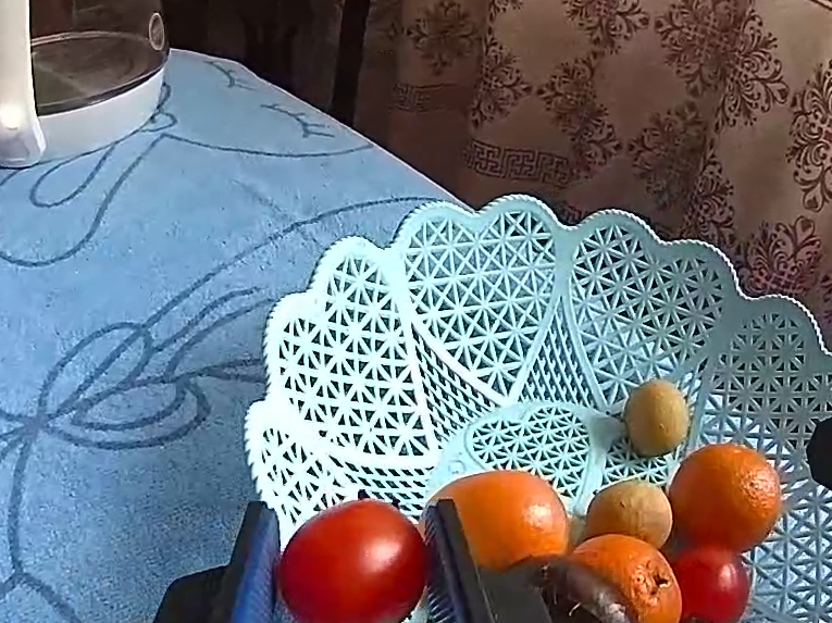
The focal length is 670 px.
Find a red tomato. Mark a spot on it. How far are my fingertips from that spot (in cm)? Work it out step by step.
Where the fingertips would meet: pixel (350, 523), depth ≈ 13.1 cm
Red tomato: pixel (355, 567), depth ≈ 10.5 cm
Forward = object depth - fingertip depth = 10.5 - 13.1 = -2.6 cm
Right of the fingertips ≈ 0.1 cm
Down from the fingertips ≈ 0.1 cm
Distance = √(forward² + right² + down²) = √((-2.6)² + 0.1² + 0.1²) = 2.6 cm
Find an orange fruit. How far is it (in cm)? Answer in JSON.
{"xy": [723, 488], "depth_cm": 17.9}
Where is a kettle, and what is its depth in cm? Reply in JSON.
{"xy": [46, 22], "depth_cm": 31.5}
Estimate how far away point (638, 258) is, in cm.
24.7
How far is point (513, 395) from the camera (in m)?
0.244
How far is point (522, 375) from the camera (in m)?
0.247
